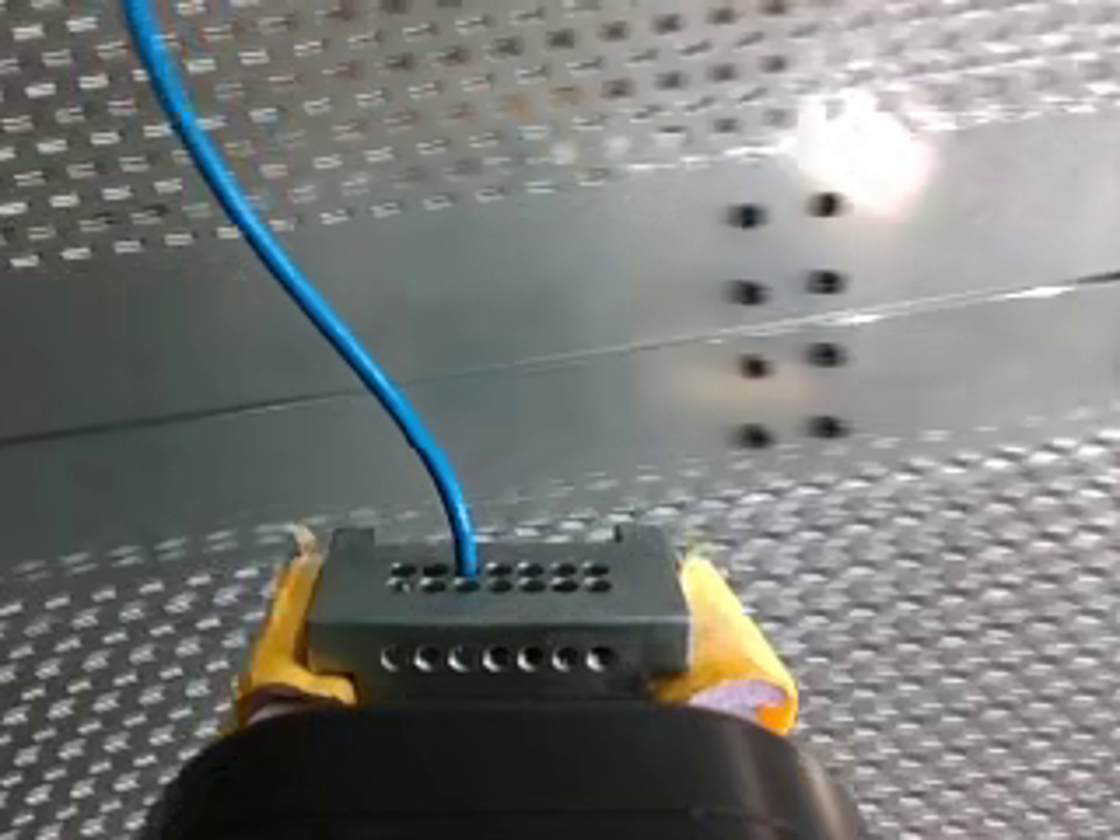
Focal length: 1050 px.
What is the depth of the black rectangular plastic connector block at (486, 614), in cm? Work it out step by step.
True size ≈ 3.9 cm
Edges: (309, 616), (687, 612)
Size in pixels = √((687 − 309)² + (616 − 612)²) = 378 px
Distance = focal length × true size ÷ size in pixels = 1050 × 3.9 ÷ 378 = 10.8 cm
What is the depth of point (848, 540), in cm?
45.3
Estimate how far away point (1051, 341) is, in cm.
43.0
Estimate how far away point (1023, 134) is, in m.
0.406
